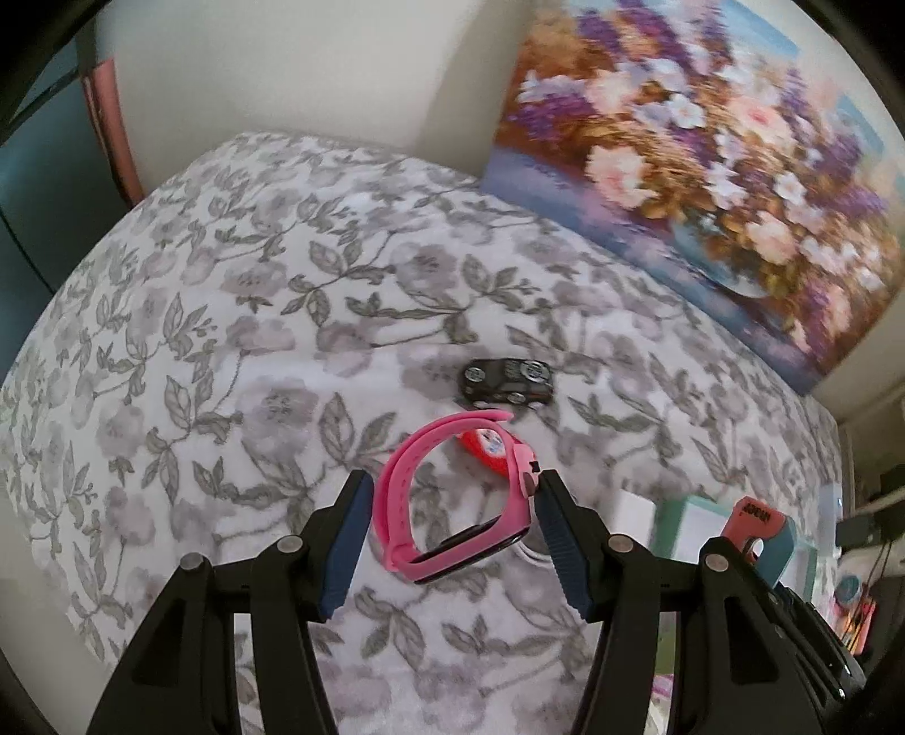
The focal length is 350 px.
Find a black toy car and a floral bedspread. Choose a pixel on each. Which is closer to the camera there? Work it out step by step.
Black toy car: pixel (513, 381), depth ≈ 24.5 cm
Floral bedspread: pixel (290, 307), depth ≈ 27.5 cm
Depths: 24.5 < 27.5
Closer: black toy car
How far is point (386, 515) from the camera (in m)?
0.114
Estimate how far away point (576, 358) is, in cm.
28.2
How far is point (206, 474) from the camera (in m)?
0.203
